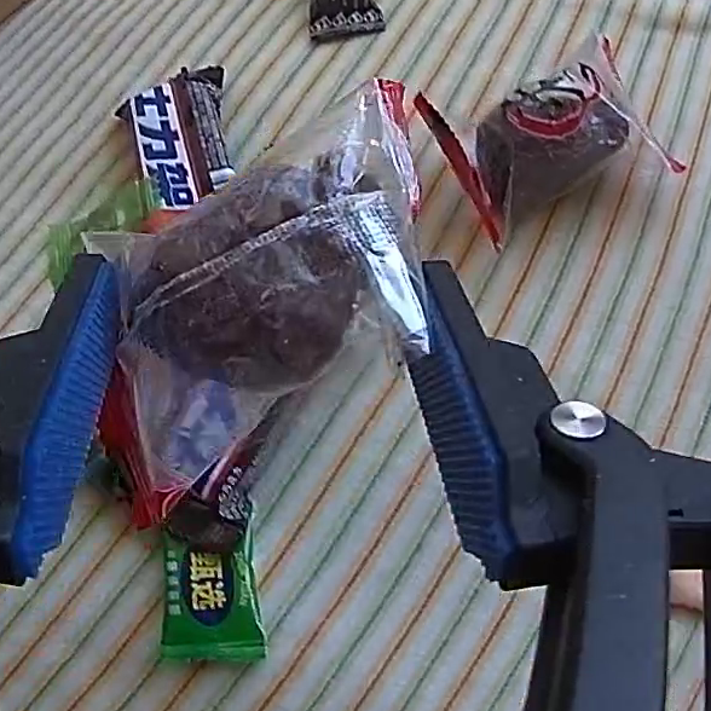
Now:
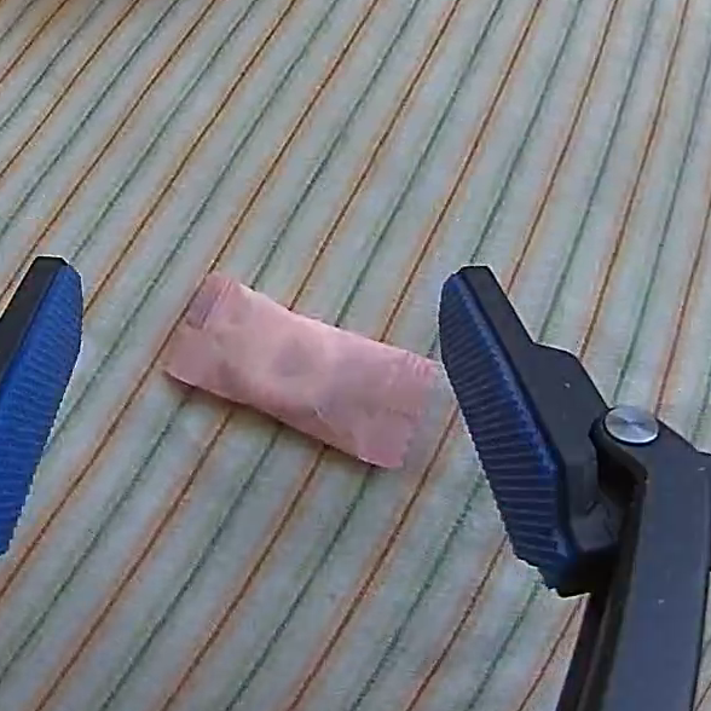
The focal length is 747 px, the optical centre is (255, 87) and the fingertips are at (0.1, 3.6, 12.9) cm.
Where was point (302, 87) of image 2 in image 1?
[683, 342]
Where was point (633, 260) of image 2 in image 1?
out of view
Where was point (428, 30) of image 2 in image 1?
out of view
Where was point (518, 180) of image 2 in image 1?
out of view
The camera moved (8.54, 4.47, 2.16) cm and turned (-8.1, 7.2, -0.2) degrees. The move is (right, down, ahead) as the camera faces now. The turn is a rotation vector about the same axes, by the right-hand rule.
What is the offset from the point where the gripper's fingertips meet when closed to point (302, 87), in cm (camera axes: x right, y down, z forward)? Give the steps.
Same point in image 1: (683, 342)
Lens distortion: too large to triangulate
Estimated depth ≈ 17.4 cm
Right of the camera = (x - centre x) × depth / focal length = (302 - 255) × 17.4 / 747 = 1.1 cm
Down from the camera = (y - centre y) × depth / focal length = (87 - 87) × 17.4 / 747 = 0.0 cm
From the fingertips = (right, down, depth) - fingertips = (1.1, 0.0, 17.4) - (0.1, 3.6, 12.9) = (1.0, -3.6, 4.5) cm
If I closed now, would that point be between the fingertips? no
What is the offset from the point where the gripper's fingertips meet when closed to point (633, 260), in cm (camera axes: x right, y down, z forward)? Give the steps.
Same point in image 1: out of view, so can't triangulate
Estimated depth ≈ 13.9 cm
Right of the camera ≈ 7.9 cm
Down from the camera ≈ 3.6 cm
From the fingertips = (right, down, depth) - fingertips = (7.9, 3.6, 13.9) - (0.1, 3.6, 12.9) = (7.8, 0.0, 1.0) cm
If I closed now, would that point be between the fingertips? no
